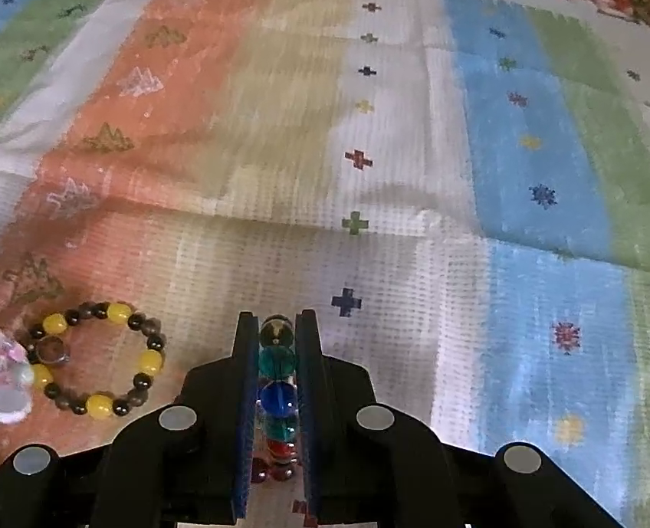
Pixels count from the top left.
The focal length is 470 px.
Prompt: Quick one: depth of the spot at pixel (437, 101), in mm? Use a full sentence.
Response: The distance between the lens and the spot at pixel (437, 101) is 369 millimetres.

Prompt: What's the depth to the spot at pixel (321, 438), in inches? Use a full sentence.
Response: From the lens, the spot at pixel (321, 438) is about 3.1 inches away.

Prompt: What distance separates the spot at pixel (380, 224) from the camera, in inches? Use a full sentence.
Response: The z-distance from the camera to the spot at pixel (380, 224) is 11.5 inches.

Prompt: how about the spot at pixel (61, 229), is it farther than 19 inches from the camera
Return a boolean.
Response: False

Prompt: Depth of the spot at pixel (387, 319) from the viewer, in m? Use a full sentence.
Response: From the viewpoint of this photo, the spot at pixel (387, 319) is 0.262 metres away.

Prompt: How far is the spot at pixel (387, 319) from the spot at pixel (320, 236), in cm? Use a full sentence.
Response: The real-world distance between the spot at pixel (387, 319) and the spot at pixel (320, 236) is approximately 6.6 centimetres.

